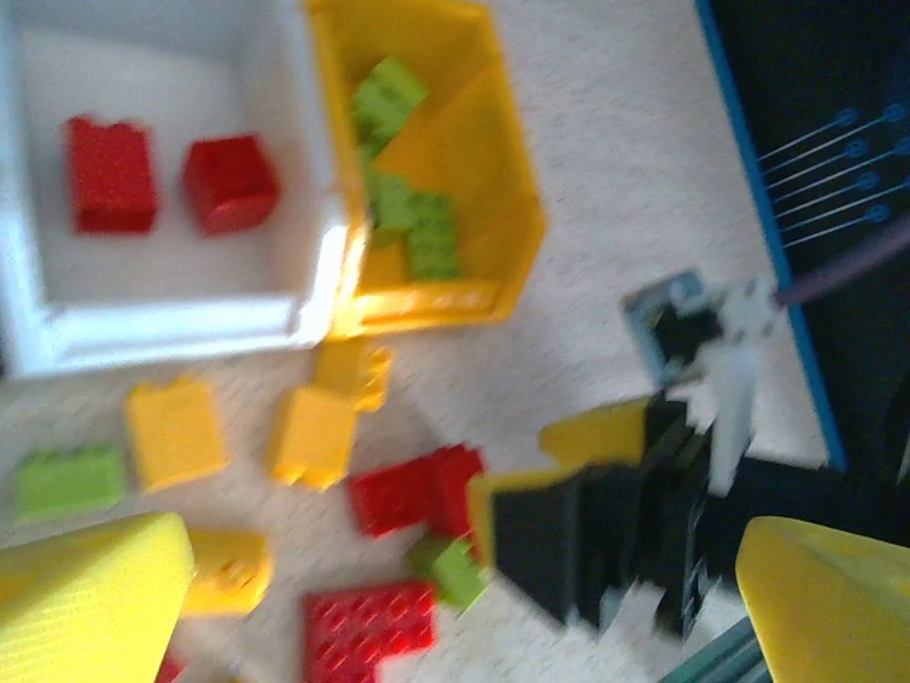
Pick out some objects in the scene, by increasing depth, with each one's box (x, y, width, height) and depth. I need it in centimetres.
1. green toy brick: [14, 445, 113, 79], 19.8 cm
2. yellow toy brick: [466, 468, 111, 98], 22.4 cm
3. yellow toy brick: [127, 377, 101, 115], 22.4 cm
4. yellow toy brick: [181, 529, 93, 87], 22.4 cm
5. red toy brick: [65, 117, 94, 118], 22.8 cm
6. red toy brick: [182, 135, 98, 101], 24.8 cm
7. red toy brick: [303, 581, 132, 102], 25.4 cm
8. yellow toy brick: [267, 386, 90, 103], 25.7 cm
9. yellow toy brick: [313, 337, 79, 74], 27.8 cm
10. green toy brick: [407, 534, 79, 78], 27.8 cm
11. red toy brick: [347, 458, 84, 80], 27.8 cm
12. yellow toy brick: [539, 397, 112, 70], 28.0 cm
13. white plastic bin: [0, 0, 348, 377], 29.2 cm
14. green toy brick: [371, 175, 46, 71], 30.4 cm
15. yellow plastic bin: [307, 0, 238, 339], 34.0 cm
16. green toy brick: [407, 192, 54, 88], 34.1 cm

